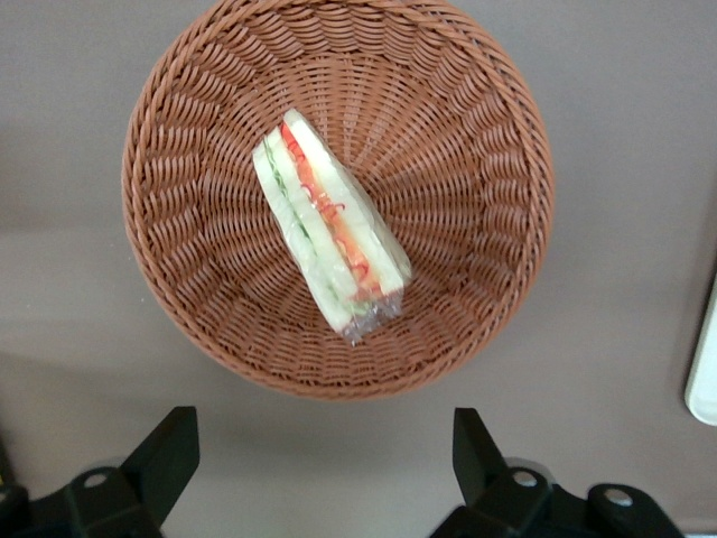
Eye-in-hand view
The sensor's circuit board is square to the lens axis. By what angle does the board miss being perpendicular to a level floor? 70 degrees.
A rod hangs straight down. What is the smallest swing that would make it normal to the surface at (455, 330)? 59 degrees.
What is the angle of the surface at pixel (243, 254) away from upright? 85 degrees.
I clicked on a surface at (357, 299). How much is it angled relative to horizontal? 15 degrees.
